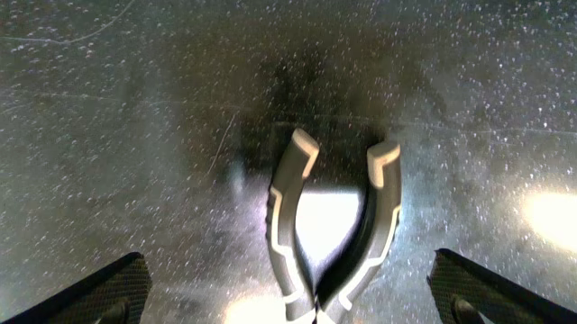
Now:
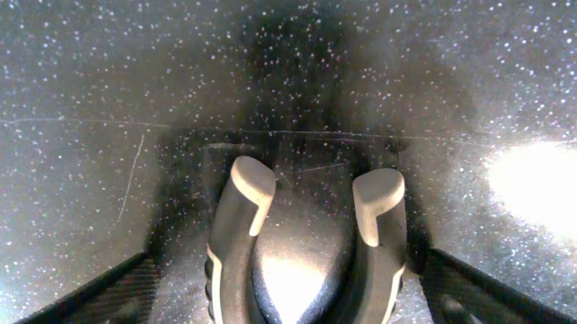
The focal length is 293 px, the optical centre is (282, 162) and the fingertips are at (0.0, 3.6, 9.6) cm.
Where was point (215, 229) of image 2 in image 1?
[279, 174]
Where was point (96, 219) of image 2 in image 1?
[193, 171]
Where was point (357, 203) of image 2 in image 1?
[369, 160]
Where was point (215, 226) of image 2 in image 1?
[278, 172]
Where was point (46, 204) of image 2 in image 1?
[163, 159]
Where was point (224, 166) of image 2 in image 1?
[284, 136]
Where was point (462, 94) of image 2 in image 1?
[437, 95]
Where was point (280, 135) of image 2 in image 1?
[321, 117]
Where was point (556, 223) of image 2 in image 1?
[506, 188]
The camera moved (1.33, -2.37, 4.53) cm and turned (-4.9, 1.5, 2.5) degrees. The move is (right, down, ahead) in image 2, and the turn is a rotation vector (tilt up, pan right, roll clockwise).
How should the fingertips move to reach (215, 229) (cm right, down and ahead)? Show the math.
In image 1: (279, 174)
Lens distortion: small
With the camera's turn undone = (279, 174) rotated by (4.9, -1.5, -2.5) degrees = (271, 149)
Parallax in y = 149 - 229 = -80 px
Pixels from centre = 149 - 162 = -13 px
Depth = (focal length * move down - pixels from centre * move ahead) / parallax = (293 * (-2.37) - (-13) * 4.53) / (-80) = (-694.41 - (-58.89)) / (-80) = -635.52 / (-80) = 7.9 cm
Right of the camera = (x - centre x) * depth / focal length = (215 - 282) * 7.9 / 293 = -1.8 cm
Down from the camera = (y - centre y) * depth / focal length = (229 - 162) * 7.9 / 293 = 1.8 cm
Offset = (right, down, depth) - fingertips = (-1.8, 1.8, 7.9) - (0.0, 3.6, 9.6) = (-1.8, -1.8, -1.7) cm
If I closed now, would that point be between the fingertips? no
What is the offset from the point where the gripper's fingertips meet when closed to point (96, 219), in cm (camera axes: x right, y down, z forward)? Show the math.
In image 1: (193, 171)
Lens distortion: small
With the camera's turn undone = (193, 171) rotated by (4.9, -1.5, -2.5) degrees = (184, 150)
Parallax in x = 184 - 96 = 88 px
Pixels from centre = 184 - 282 = -98 px
Depth = (focal length * move right - pixels from centre * move ahead) / parallax = (293 * 1.33 - (-98) * 4.53) / 88 = (389.69 - (-443.94)) / 88 = 833.63 / 88 = 9.5 cm
Right of the camera = (x - centre x) * depth / focal length = (96 - 282) * 9.5 / 293 = -6.0 cm
Down from the camera = (y - centre y) * depth / focal length = (219 - 162) * 9.5 / 293 = 1.8 cm
Offset = (right, down, depth) - fingertips = (-6.0, 1.8, 9.5) - (0.0, 3.6, 9.6) = (-6.0, -1.8, -0.1) cm
If I closed now, would that point be between the fingertips? no
